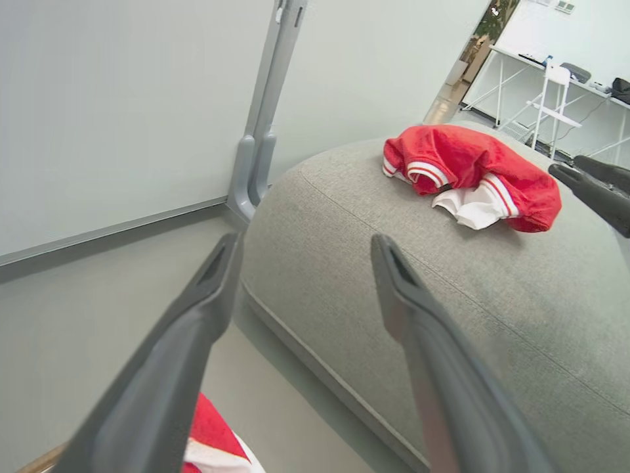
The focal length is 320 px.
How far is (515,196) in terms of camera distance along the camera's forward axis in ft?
1.30

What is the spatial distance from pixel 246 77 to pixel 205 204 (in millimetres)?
293

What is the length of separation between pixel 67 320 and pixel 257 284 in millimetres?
311

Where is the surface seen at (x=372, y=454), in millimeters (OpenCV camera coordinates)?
(91, 346, 514)

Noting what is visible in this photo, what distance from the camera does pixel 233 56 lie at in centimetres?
53.9

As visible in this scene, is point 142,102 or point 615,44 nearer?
point 142,102

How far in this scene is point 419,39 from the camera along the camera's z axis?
38.11 inches

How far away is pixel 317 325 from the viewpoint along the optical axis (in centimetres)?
45.1

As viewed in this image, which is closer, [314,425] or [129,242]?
[314,425]

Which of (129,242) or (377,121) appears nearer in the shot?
(129,242)

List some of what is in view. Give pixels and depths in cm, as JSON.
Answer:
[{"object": "garment", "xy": [466, 171], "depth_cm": 41.9}, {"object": "seat", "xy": [340, 307], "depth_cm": 41.8}, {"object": "chair", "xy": [558, 75], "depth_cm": 265.0}]

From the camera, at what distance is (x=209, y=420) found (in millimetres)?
305

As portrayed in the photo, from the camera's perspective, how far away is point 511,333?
34.4 centimetres

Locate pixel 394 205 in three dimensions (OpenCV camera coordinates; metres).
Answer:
(0.104, -0.041, 0.422)

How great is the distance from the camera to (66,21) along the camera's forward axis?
336 millimetres

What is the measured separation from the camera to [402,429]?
1.386 ft

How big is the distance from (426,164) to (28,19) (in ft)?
1.59

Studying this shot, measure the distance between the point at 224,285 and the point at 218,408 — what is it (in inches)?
18.97
